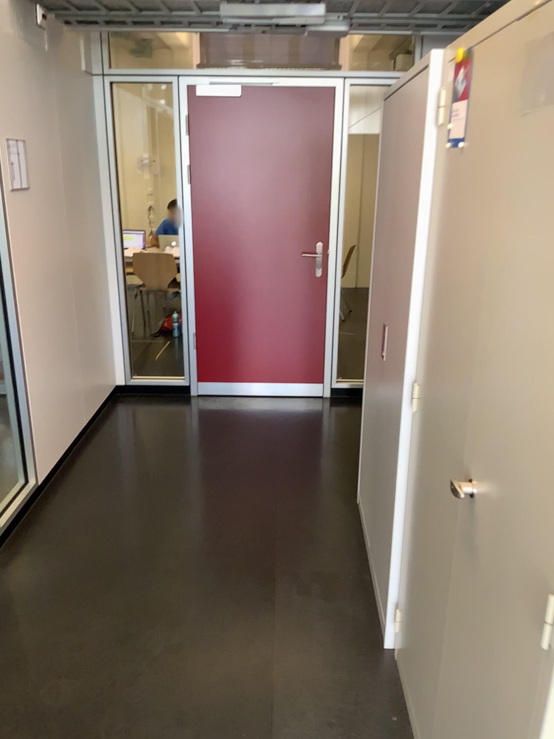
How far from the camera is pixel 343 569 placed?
99.6 inches

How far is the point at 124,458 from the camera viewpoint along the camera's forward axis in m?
3.46

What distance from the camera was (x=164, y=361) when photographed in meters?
4.72

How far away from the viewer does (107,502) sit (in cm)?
301

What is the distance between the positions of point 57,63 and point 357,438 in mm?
2473

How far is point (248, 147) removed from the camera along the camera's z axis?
13.1ft

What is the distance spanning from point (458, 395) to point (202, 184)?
10.0 ft

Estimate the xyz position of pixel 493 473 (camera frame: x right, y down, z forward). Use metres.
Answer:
(0.42, 0.22, 1.18)

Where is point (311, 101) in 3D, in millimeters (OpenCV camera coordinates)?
(228, -1659, 3910)

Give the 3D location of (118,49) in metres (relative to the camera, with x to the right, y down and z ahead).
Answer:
(-0.98, -1.95, 3.82)

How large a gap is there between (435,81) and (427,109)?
0.07 metres

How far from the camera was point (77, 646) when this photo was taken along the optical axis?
6.91 ft

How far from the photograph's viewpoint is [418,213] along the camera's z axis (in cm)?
172

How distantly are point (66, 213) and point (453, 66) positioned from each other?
2477mm

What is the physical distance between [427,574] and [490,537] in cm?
54

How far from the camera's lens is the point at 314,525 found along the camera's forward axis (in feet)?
9.35

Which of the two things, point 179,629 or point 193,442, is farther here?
point 193,442

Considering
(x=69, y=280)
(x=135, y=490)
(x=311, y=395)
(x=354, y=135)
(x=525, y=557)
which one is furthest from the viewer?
(x=311, y=395)

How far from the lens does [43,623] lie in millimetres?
2209

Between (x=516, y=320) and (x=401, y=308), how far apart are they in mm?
1231

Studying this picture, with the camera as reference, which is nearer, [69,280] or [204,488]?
[204,488]

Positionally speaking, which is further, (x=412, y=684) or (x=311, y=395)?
(x=311, y=395)

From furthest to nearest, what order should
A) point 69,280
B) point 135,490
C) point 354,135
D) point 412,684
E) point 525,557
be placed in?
point 354,135, point 69,280, point 135,490, point 412,684, point 525,557
